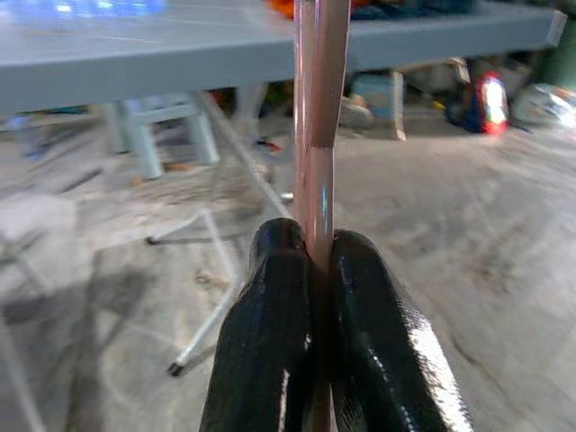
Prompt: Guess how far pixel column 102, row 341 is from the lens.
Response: Approx. 37.8 in

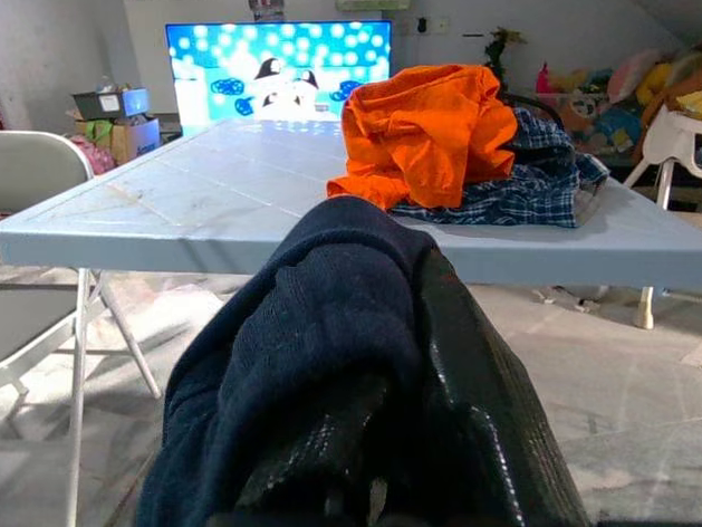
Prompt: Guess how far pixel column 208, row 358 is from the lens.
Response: Approx. 3.6 in

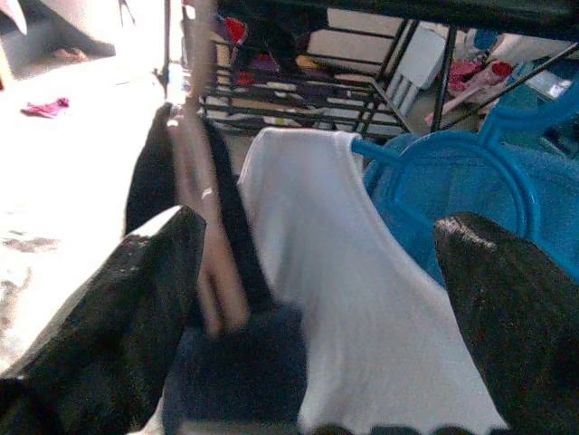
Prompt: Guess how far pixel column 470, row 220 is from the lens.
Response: Approx. 3.7 in

